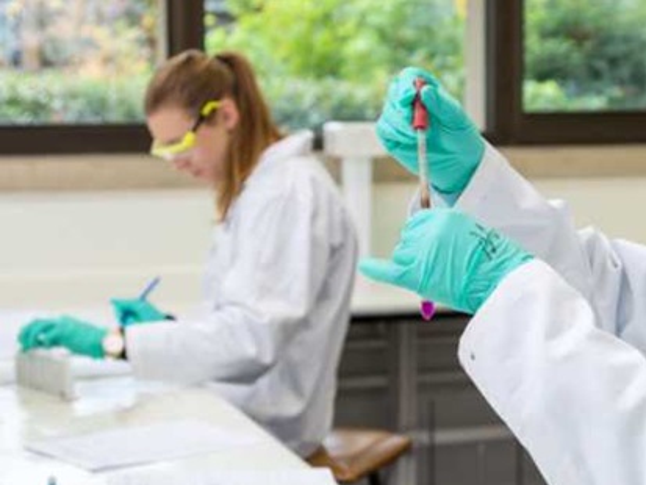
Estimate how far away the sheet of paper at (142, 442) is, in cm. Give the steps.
Endpoints: (26, 448), (259, 438)
Physical size ~ 36.0 cm
Apparent size = sqrt((259 - 26)**2 + (448 - 438)**2) = 233 px
Focal length ~ 1500 px
Distance = focal length * physical size / apparent size = 1500 * 36.0 / 233 = 231.8 cm
